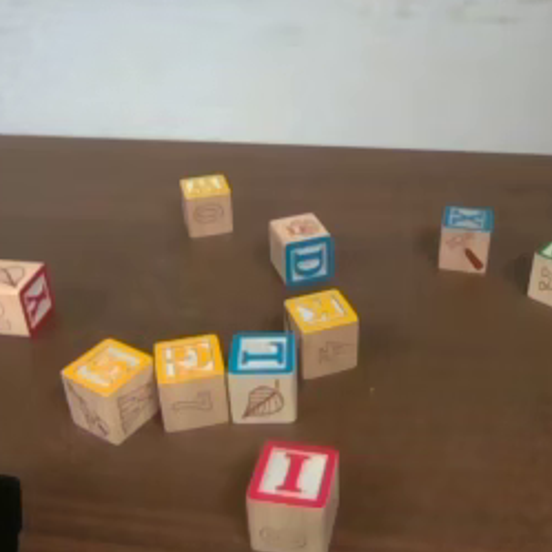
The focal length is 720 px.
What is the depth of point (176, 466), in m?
0.317
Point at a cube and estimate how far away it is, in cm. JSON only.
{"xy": [320, 320], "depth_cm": 36.1}
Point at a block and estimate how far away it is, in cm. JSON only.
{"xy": [291, 502], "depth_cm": 26.6}
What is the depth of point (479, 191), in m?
0.555
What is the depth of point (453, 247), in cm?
45.0
